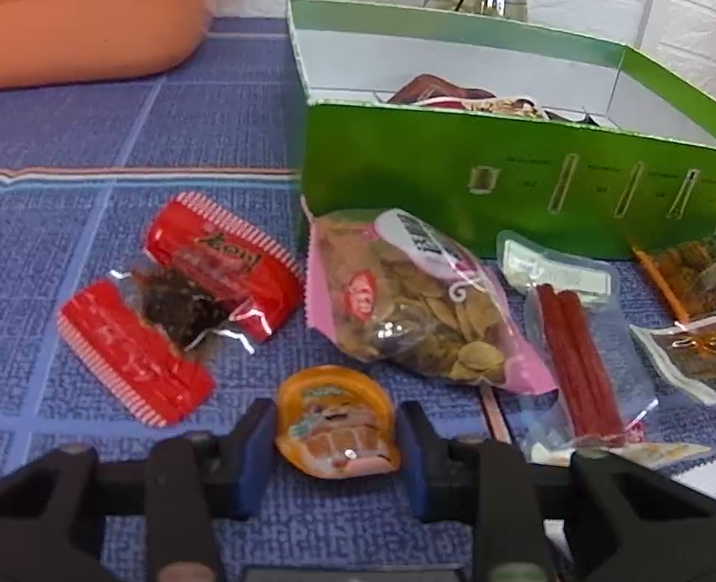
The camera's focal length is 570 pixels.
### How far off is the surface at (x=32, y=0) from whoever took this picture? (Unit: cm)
The depth is 31.3 centimetres.

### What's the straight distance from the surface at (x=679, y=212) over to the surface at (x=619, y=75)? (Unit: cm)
About 22.3 centimetres.

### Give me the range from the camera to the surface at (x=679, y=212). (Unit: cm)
25.0 centimetres.

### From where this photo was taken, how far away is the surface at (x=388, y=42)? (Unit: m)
0.380 metres from the camera.

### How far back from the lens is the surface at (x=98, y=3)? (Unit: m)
Roughly 0.330 metres.

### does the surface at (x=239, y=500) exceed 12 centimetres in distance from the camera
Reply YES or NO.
NO

